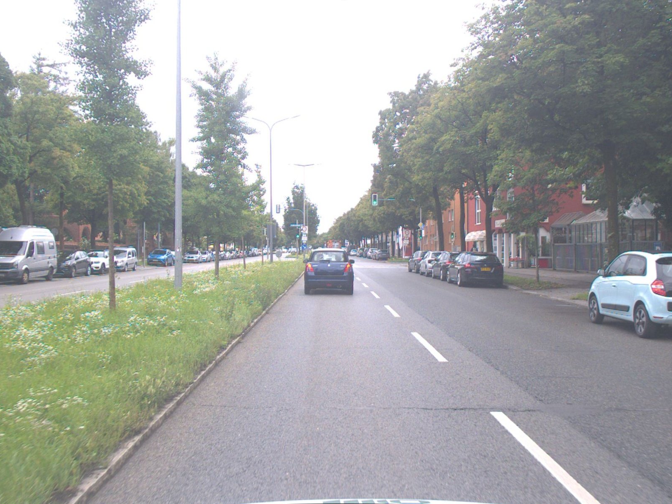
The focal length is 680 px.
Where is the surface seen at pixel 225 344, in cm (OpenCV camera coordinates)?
(-157, 125, 969)

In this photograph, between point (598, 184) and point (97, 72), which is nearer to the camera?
point (97, 72)

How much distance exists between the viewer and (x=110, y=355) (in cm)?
750

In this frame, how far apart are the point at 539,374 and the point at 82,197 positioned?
5112 cm

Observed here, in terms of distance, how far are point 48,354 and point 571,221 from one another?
40.1 metres

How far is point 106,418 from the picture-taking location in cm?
498

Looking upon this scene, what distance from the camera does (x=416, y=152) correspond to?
35899 millimetres

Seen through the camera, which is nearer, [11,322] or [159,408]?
[159,408]

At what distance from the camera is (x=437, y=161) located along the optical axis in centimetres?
3640

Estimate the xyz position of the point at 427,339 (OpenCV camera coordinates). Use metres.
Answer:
(1.61, 1.46, 11.87)

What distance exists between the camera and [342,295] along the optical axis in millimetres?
22415

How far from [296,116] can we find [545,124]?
94.8 ft

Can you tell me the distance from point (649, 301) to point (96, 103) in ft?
33.7

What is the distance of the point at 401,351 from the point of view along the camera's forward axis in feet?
34.1

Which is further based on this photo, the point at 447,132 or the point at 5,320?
the point at 447,132

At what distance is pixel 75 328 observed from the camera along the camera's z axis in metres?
9.43

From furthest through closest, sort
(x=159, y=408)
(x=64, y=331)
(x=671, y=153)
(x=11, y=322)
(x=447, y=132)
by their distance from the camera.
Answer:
1. (x=447, y=132)
2. (x=671, y=153)
3. (x=11, y=322)
4. (x=64, y=331)
5. (x=159, y=408)

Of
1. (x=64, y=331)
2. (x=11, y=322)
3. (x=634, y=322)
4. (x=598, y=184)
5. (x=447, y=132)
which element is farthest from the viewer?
(x=447, y=132)

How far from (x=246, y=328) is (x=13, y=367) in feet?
17.2

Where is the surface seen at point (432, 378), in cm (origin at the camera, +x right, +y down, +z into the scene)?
(117, 145, 818)

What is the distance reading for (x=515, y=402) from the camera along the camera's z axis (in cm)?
699

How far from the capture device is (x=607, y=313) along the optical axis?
14335mm

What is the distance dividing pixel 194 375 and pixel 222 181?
53.4 ft
